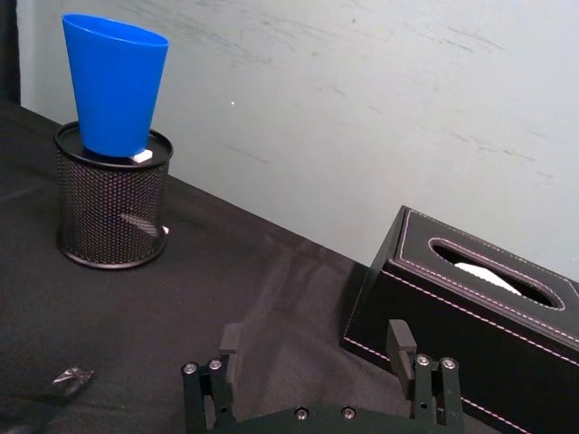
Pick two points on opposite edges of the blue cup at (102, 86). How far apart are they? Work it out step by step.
Actual size ≈ 9.3 cm
Edges: (89, 149), (117, 22)
Apparent size = sqrt((117 - 89)^2 + (149 - 22)^2) = 130 px
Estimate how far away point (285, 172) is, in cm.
73.4
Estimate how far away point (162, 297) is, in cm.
28.7
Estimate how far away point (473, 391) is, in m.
0.271
